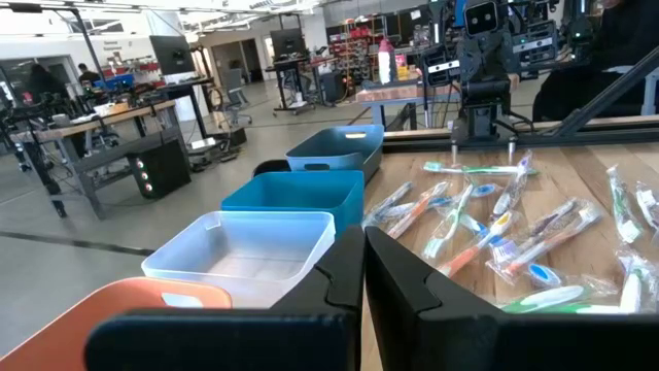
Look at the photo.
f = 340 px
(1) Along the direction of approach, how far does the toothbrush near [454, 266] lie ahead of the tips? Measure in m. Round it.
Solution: Looks like 0.22 meters.
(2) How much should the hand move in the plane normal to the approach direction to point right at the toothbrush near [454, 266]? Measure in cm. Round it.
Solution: The gripper should go 12 centimeters to the right and 15 centimeters down.
